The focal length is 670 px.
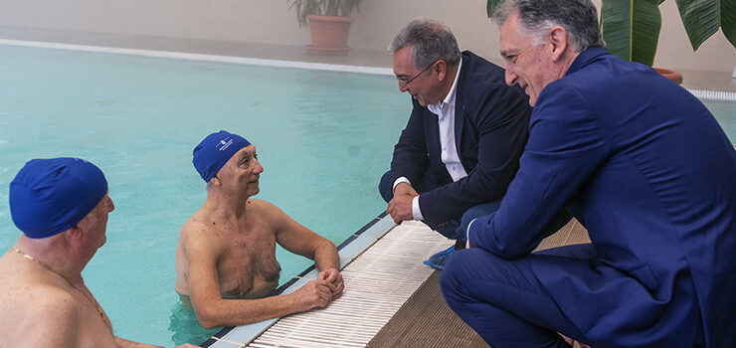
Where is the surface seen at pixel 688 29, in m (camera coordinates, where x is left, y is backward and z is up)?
(-1.93, -4.03, 0.87)

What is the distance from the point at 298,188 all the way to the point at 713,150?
490cm

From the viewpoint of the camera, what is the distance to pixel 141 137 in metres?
7.70

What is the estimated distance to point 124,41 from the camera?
14.9 m

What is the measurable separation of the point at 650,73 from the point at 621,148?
0.26m

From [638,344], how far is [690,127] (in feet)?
1.96

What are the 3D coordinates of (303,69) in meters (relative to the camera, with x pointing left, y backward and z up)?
(1.17, -12.20, 1.91)

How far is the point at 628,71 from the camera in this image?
1829 mm

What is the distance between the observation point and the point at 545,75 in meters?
2.06

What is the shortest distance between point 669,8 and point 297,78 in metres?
7.29

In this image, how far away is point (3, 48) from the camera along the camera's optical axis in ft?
43.9

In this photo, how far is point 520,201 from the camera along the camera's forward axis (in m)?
1.88

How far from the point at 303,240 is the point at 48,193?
1.90 meters

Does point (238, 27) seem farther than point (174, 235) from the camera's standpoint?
Yes

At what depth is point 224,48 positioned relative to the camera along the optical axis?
47.0 feet

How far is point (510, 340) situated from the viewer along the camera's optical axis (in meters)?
2.10

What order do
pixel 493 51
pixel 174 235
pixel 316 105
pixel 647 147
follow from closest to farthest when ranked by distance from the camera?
pixel 647 147 → pixel 174 235 → pixel 316 105 → pixel 493 51

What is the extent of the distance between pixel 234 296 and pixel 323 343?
646 millimetres

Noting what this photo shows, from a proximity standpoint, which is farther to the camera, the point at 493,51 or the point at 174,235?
the point at 493,51

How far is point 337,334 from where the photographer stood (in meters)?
2.67

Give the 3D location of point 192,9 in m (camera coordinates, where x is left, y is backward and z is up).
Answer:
(4.24, -16.22, 3.98)

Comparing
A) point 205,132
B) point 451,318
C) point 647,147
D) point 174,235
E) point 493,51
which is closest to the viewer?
point 647,147

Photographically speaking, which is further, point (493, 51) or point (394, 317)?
point (493, 51)
